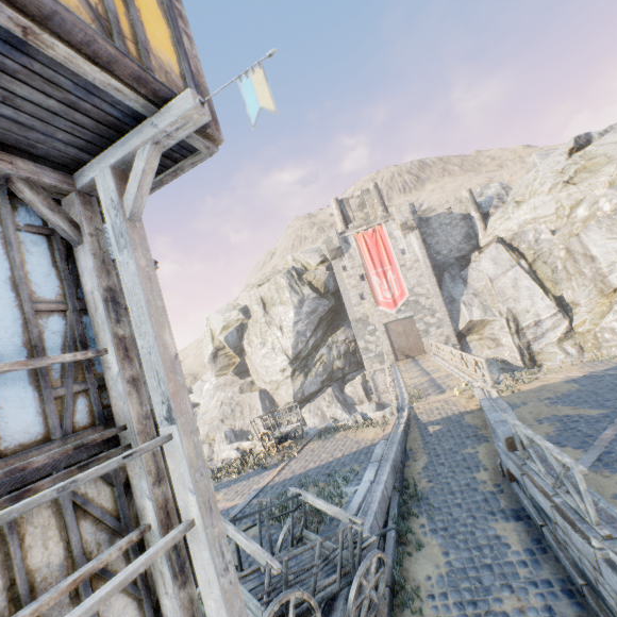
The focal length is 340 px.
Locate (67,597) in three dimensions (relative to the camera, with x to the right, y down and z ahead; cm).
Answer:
(-211, 253, 288)

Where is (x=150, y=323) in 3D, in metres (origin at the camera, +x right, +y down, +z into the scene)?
(-1.62, 0.16, 3.44)

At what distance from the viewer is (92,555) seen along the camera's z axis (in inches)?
124

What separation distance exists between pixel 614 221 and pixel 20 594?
34012mm

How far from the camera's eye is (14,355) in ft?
10.2

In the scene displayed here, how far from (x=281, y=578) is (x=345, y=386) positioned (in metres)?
31.8

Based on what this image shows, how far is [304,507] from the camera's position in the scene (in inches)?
264

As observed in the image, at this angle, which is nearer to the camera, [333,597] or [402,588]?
[333,597]

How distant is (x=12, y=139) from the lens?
125 inches

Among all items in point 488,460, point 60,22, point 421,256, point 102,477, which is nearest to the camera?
point 60,22

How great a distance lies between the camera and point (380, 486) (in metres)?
9.20

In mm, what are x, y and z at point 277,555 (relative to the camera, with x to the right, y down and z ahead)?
(-570, 4463, 6063)

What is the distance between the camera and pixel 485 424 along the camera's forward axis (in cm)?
1279

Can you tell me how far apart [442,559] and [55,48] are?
425 inches

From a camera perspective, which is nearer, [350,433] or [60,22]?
[60,22]

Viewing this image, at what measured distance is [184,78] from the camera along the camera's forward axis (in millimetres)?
3814

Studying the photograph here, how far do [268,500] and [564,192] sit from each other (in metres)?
33.7

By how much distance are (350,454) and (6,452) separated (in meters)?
11.2

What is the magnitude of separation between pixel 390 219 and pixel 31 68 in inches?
1351

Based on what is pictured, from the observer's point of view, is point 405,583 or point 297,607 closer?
point 297,607

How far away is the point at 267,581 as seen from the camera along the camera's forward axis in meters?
4.41

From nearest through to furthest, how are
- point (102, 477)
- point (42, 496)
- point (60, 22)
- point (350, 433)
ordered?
point (42, 496) < point (60, 22) < point (102, 477) < point (350, 433)

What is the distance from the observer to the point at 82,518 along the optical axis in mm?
3179
